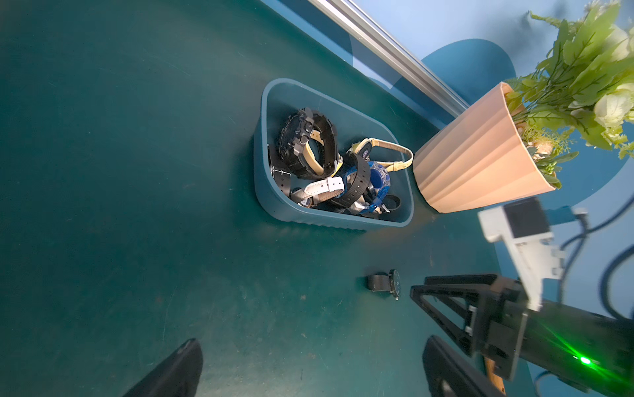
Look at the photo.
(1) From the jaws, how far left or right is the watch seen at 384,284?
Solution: My estimate is 0.100 m right.
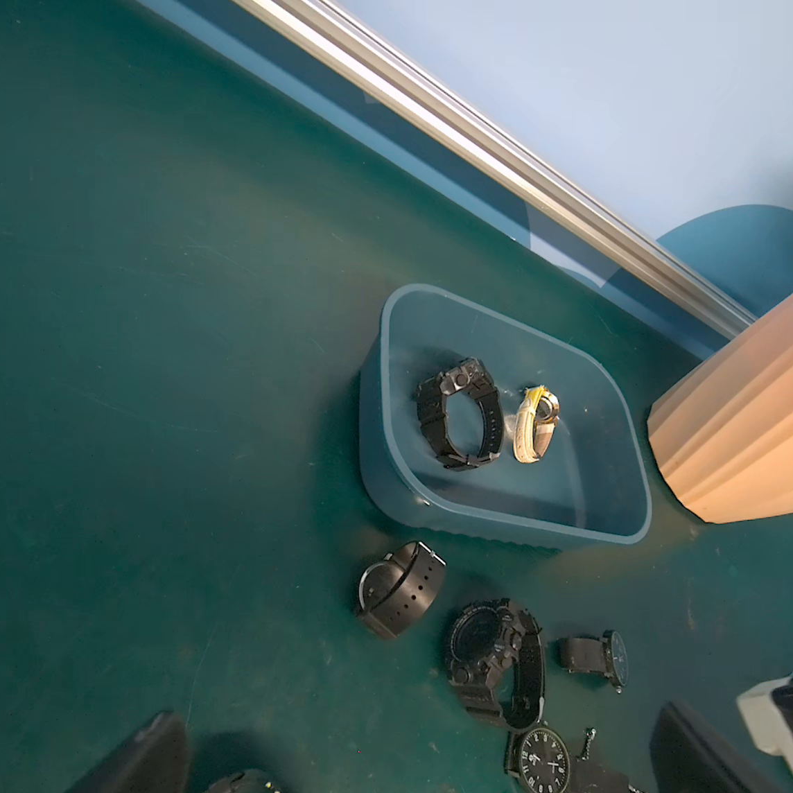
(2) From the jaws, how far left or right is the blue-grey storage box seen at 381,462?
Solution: My estimate is 0.024 m left.
